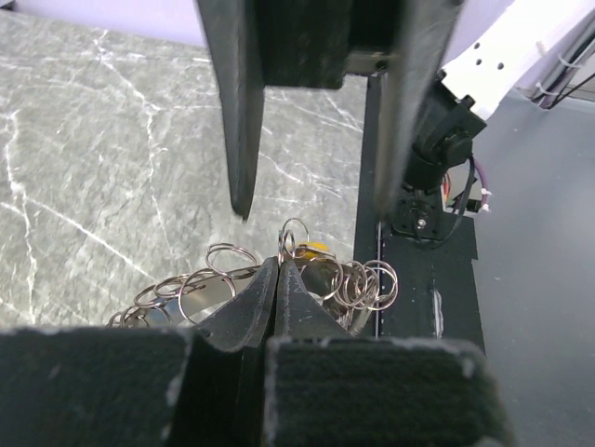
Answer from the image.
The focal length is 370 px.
- How far is the surface at 455,209 from where the picture was taken? In centimeters, please.
= 49.5
- How far is the surface at 323,61 from where the picture was taken? In centimeters, please.
= 16.6
- How far is the surface at 425,233 from where the picture was taken? In centimeters, please.
= 46.3
- How far is the surface at 420,240 from where the picture was taken? In centimeters, please.
= 46.3
- How far is the surface at 303,51 from where the picture was taken? In centimeters, please.
= 16.2
- How far is the surface at 346,53 from where the picture was taken? In centimeters, please.
= 16.3
